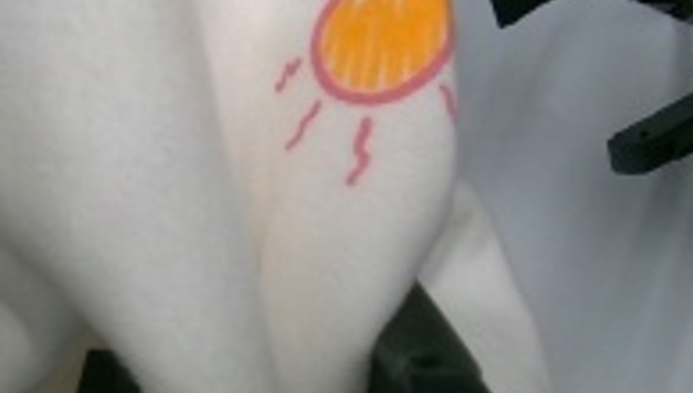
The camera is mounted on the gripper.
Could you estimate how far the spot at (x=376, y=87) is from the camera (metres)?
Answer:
0.083 metres.
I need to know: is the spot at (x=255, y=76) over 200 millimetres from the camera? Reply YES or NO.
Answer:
NO.
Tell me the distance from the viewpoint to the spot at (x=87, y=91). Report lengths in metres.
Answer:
0.069 metres.
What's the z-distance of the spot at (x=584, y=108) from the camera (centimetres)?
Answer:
48.6 centimetres.
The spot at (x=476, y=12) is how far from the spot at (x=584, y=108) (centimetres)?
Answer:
8.7 centimetres.
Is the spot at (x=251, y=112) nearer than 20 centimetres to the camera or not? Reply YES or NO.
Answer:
YES.
